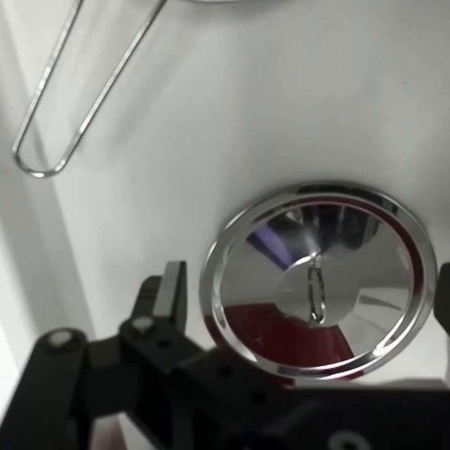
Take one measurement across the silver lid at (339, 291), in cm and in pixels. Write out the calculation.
Actual size ≈ 9.9 cm
Edge pixels: (226, 225), (415, 336)
Size in pixels = √((415 − 226)² + (336 − 225)²) = 219 px
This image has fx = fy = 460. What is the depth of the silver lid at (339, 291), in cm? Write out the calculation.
Distance = focal length × actual size / size in pixels = 460 × 9.9 / 219 = 20.8 cm
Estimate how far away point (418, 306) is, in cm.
19.8
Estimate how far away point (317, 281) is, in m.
0.196
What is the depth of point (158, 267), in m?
0.202
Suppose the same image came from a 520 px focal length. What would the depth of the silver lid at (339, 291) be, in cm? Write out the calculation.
Distance = focal length × actual size / size in pixels = 520 × 9.9 / 219 = 23.5 cm
